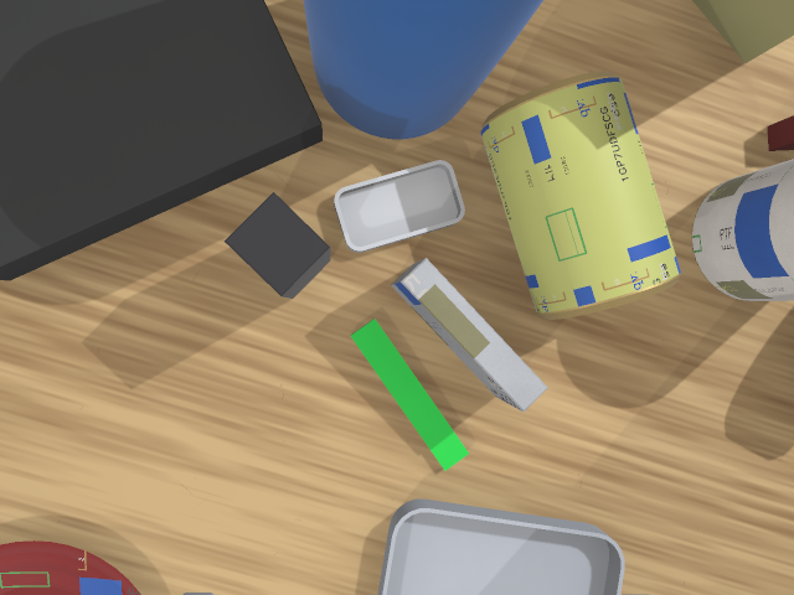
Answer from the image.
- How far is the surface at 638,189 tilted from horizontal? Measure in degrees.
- 26 degrees
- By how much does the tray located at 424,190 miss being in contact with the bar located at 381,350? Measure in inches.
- 1.5 inches
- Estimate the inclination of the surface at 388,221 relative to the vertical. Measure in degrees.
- 90 degrees
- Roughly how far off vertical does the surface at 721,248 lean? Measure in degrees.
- 0 degrees
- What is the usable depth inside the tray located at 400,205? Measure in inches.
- 0.3 inches
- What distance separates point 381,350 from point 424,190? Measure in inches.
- 3.7 inches
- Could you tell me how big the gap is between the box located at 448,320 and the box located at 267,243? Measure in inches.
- 1.4 inches
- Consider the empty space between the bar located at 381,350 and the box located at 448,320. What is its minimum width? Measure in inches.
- 0.8 inches
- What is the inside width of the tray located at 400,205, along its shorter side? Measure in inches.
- 1.3 inches
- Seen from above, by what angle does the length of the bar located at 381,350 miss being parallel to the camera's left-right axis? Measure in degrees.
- 55 degrees
